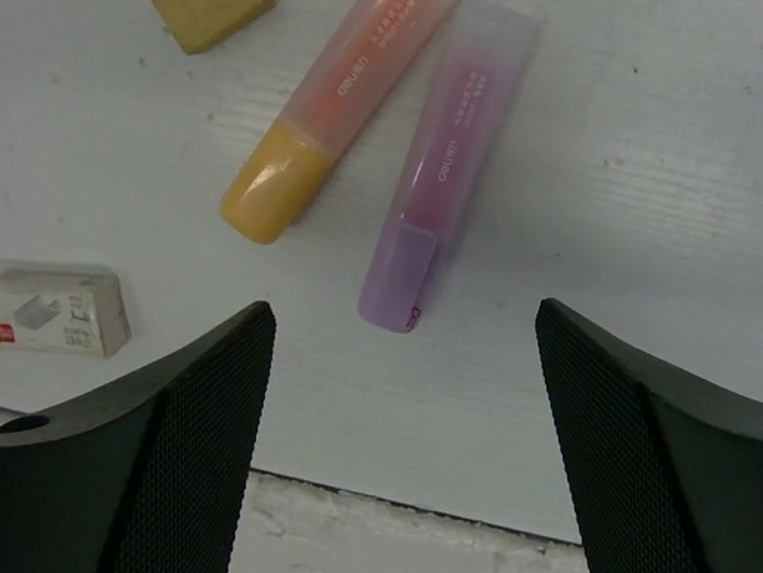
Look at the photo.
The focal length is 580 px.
Poking the white eraser so it moves away from the image's vertical centre line: right or left side? Right
Which answer, left or right, is the true side of the gripper where the white eraser sits in the camera view? Left
